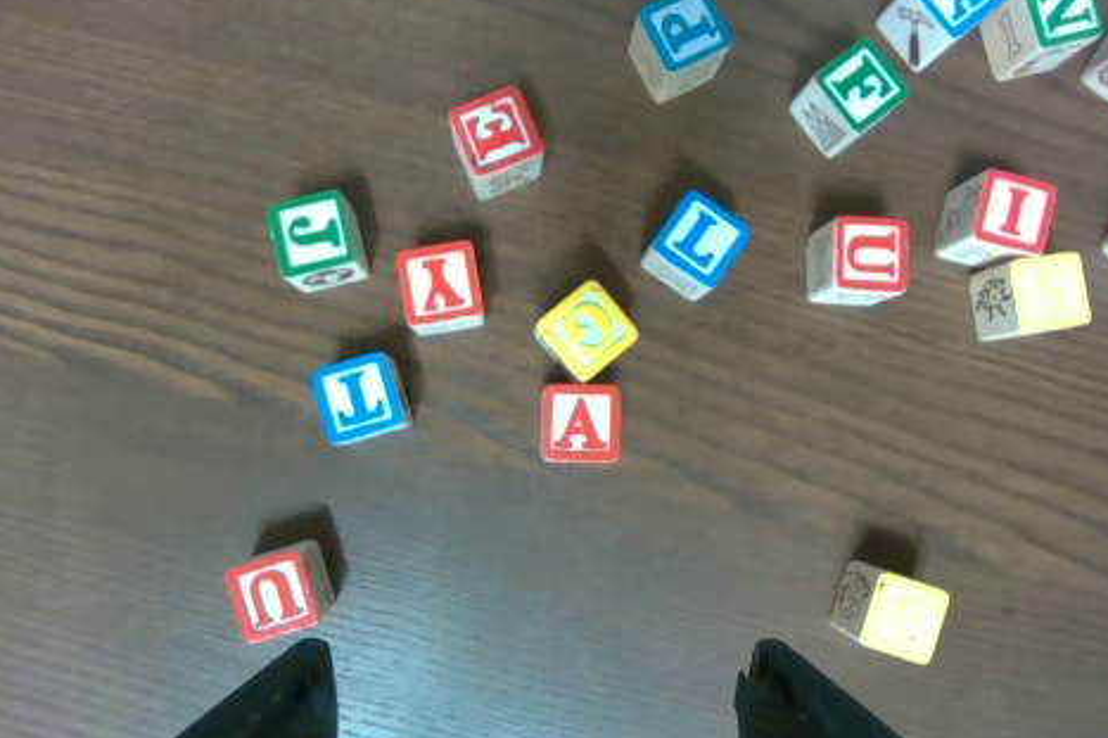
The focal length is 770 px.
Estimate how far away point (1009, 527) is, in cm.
33.7
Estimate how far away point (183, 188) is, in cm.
33.0
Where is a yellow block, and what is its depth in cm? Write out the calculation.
Location: (587, 331)
Edge pixels: (561, 301), (611, 361)
Apparent span = √((611 − 561)² + (361 − 301)²) = 78 px
Real span ≈ 3.1 cm
Distance = focal length × real span ÷ apparent span = 770 × 3.1 ÷ 78 = 30.6 cm
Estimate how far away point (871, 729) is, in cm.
7.0
